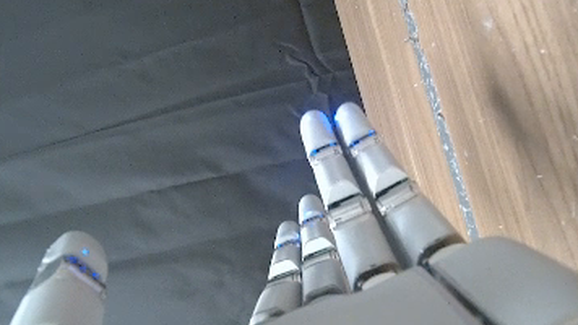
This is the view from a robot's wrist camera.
Question: Taking depth into account, what's the distance between the spot at pixel (239,36) and the spot at pixel (21,255) in metres?
Answer: 0.426

Question: distance camera the spot at pixel (21,255)
In metres, please.
Answer: 0.525

Question: Please report the distance between the lens and the spot at pixel (181,260). In metres, please.
Answer: 0.510

Question: How far is the spot at pixel (297,33) to the spot at pixel (181,260) in metres?
Answer: 0.352

Question: Length of the straight line joining the spot at pixel (132,278) and the spot at pixel (125,134) in metres?
Answer: 0.193

